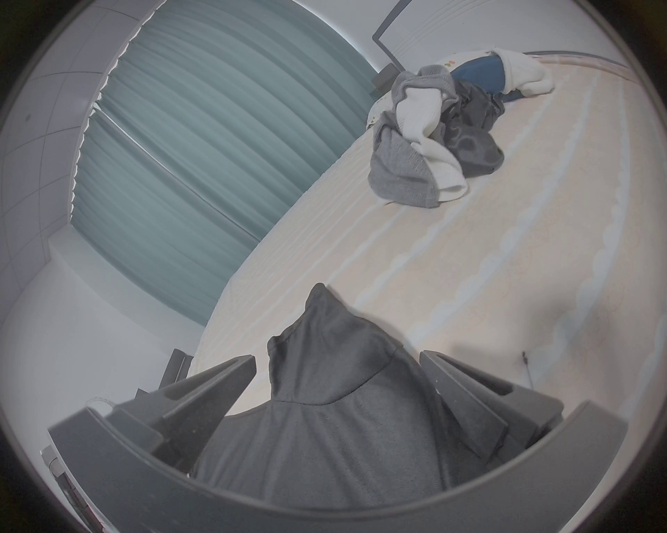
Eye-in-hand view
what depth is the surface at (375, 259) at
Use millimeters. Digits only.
231
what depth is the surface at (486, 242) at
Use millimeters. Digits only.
131
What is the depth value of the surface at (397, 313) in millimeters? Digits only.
163
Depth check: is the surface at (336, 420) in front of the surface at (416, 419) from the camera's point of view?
No
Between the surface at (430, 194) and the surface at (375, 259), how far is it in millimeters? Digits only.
107
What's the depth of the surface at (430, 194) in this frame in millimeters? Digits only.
192
